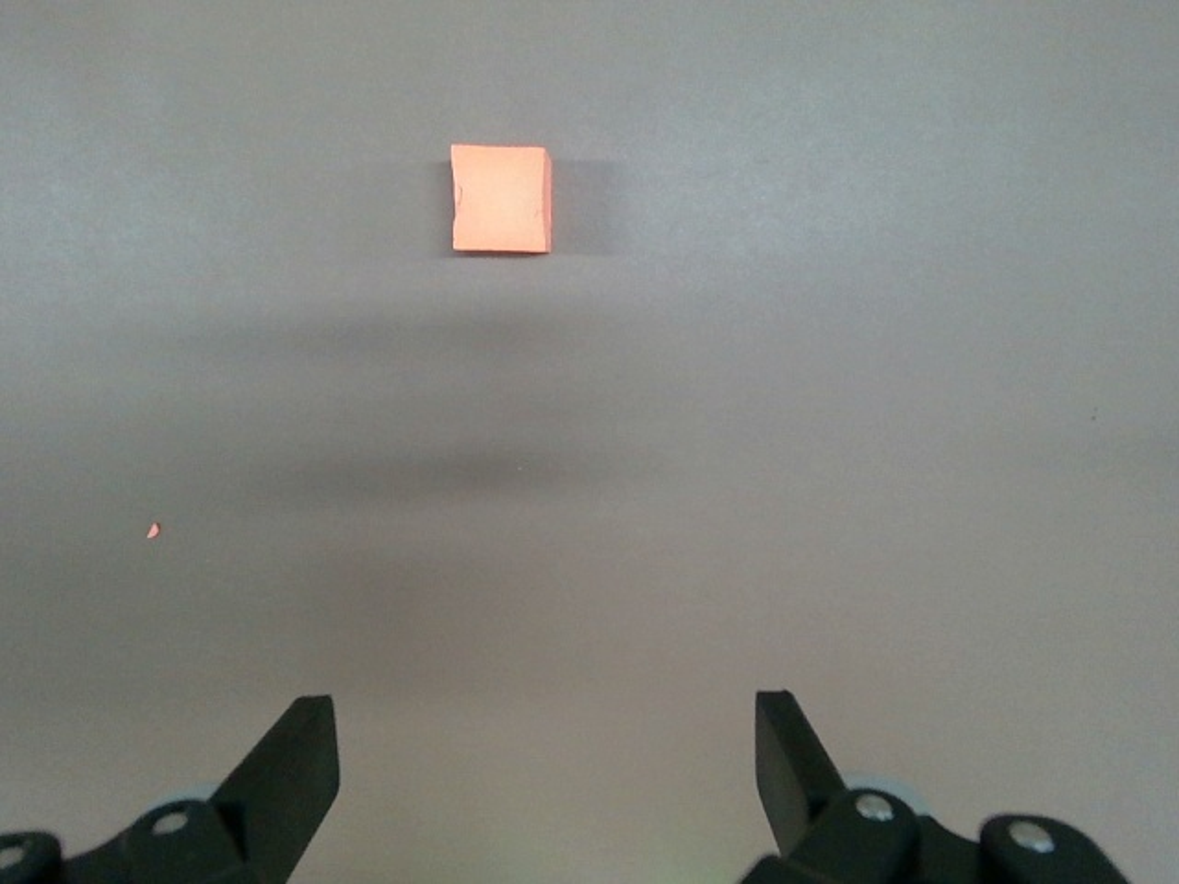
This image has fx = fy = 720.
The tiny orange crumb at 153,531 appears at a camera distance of 22.3 inches.
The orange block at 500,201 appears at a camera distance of 17.8 inches.
